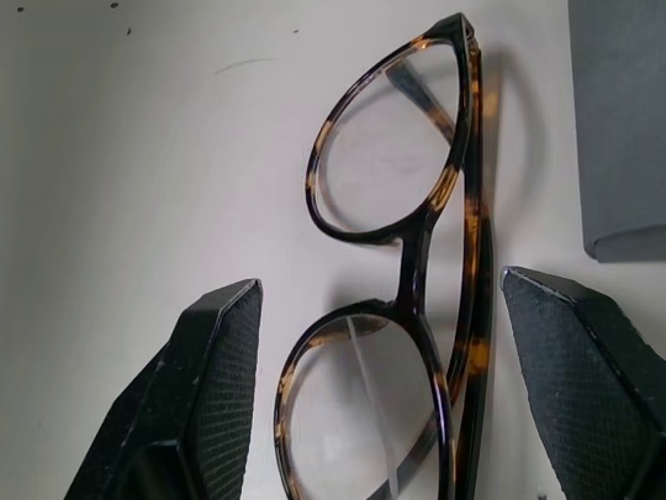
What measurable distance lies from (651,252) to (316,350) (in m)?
0.078

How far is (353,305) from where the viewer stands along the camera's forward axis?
0.116 m

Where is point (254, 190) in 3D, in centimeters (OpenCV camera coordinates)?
(-2.2, -1.7, 13.9)

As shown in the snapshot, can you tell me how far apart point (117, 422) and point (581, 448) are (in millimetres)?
67

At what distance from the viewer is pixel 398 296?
0.112 metres

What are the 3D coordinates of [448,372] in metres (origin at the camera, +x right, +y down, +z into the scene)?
(0.027, 0.028, 0.111)

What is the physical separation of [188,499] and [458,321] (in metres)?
0.072

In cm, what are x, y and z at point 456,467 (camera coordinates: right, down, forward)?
(2.7, 4.7, 10.4)

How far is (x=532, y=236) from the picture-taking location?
4.58 inches

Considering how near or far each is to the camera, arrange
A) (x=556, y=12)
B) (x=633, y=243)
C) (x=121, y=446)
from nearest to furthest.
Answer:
(x=121, y=446)
(x=633, y=243)
(x=556, y=12)

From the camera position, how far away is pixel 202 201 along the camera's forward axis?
0.466 ft

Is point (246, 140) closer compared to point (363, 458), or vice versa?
point (363, 458)

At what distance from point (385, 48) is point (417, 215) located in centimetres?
5.5

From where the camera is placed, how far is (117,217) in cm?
14.7

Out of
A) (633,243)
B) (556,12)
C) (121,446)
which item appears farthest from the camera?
(556,12)

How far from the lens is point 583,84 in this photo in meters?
0.112

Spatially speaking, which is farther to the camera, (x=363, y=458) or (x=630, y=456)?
(x=363, y=458)

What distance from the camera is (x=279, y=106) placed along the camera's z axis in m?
0.145

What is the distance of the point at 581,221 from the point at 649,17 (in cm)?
4.3

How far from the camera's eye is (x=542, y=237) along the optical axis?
11.6 centimetres

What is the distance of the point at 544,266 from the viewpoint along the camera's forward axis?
4.47 inches

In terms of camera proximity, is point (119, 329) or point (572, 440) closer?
point (572, 440)

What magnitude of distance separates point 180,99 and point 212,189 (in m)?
0.034
